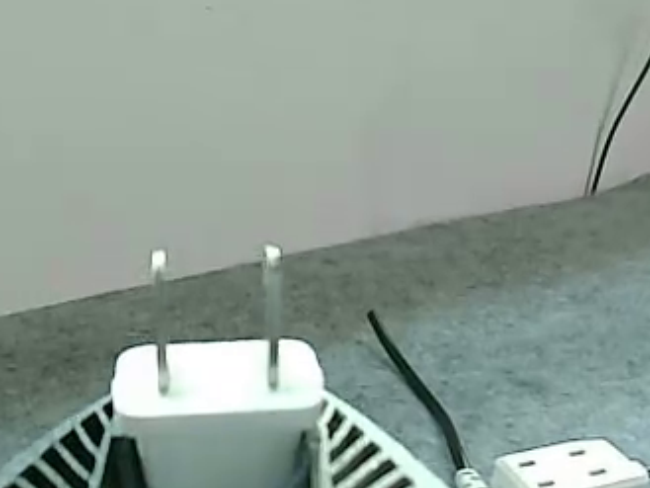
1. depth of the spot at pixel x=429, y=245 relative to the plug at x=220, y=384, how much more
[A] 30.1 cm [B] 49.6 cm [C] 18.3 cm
[B]
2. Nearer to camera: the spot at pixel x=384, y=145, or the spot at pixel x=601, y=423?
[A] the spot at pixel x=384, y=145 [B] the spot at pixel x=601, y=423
[B]
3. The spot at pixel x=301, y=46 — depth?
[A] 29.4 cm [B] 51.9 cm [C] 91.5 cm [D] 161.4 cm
[B]
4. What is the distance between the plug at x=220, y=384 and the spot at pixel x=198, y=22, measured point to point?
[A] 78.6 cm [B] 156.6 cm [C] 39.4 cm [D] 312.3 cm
[C]
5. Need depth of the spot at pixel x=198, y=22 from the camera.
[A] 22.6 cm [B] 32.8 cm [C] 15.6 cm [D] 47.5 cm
[D]
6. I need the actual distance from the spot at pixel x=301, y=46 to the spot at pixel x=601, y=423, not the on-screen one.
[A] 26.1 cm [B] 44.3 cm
[A]
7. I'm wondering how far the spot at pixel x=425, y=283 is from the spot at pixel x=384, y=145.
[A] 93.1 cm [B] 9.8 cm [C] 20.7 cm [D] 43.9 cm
[B]
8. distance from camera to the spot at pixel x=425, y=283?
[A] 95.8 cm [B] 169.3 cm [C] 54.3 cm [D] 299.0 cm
[C]
